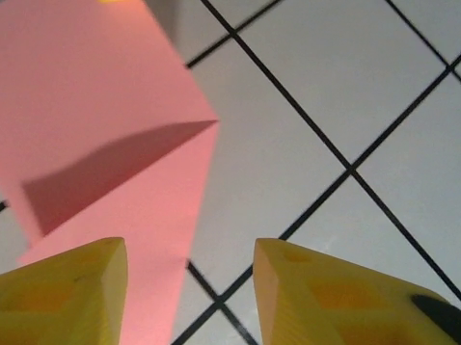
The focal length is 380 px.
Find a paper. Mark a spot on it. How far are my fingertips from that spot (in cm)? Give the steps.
Where the fingertips would meet: at (189, 256), depth: about 9.4 cm
Paper: at (90, 122), depth: about 16.9 cm
Ahead = object depth - fingertip depth = 16.9 - 9.4 = 7.5 cm
Right of the fingertips: about -4.3 cm
Down from the fingertips: about -3.2 cm
Total distance = sqrt(ahead^2 + right^2 + down^2) = sqrt(7.5^2 + (-4.3)^2 + (-3.2)^2) = 9.2 cm
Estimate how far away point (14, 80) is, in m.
0.175
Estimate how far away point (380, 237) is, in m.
0.203
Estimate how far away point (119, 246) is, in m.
0.084
